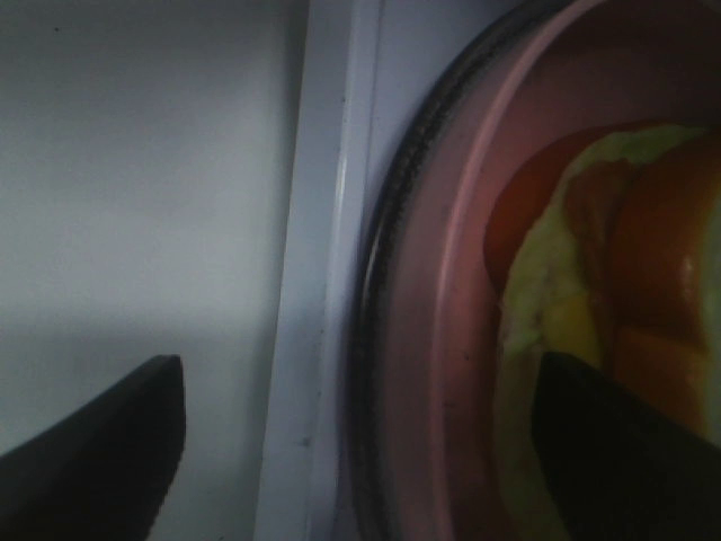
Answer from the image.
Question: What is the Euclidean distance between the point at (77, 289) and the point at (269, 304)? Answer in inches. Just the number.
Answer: 2.2

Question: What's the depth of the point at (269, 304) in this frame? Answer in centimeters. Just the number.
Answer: 18.2

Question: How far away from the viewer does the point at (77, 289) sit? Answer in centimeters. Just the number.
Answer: 15.4

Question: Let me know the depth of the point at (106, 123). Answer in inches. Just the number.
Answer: 6.2

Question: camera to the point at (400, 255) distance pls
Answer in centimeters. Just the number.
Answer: 12.5

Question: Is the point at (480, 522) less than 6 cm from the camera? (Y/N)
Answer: N

